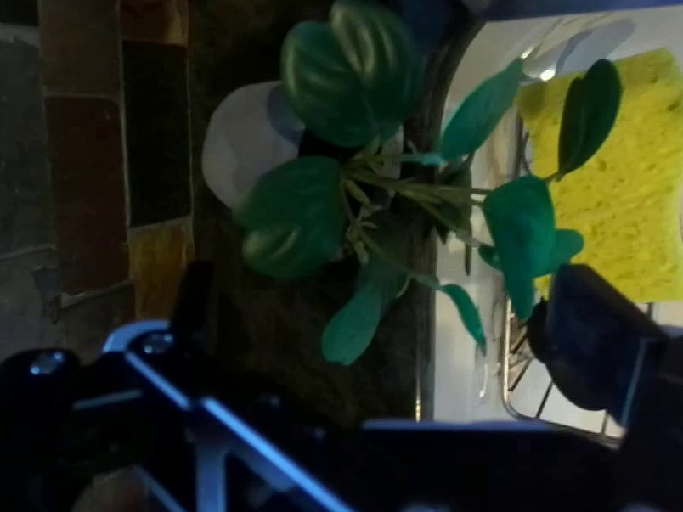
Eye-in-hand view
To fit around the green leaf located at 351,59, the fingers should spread 4.8 cm.
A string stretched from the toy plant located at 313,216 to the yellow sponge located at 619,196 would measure 15.9 cm.
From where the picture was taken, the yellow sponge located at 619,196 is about 29.4 cm away.
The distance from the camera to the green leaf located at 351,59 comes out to 21.2 cm.
